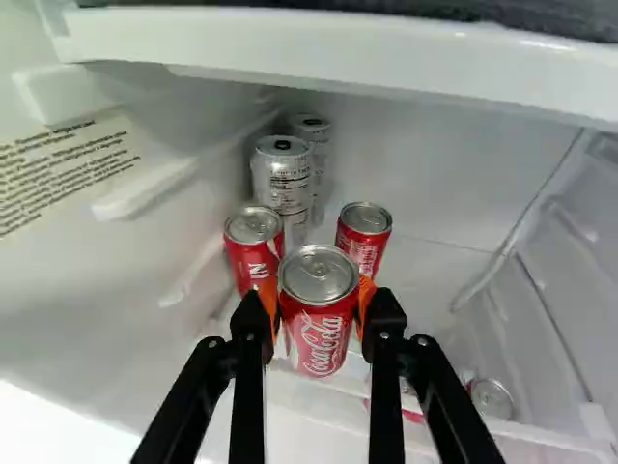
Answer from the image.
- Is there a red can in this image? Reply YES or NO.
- YES
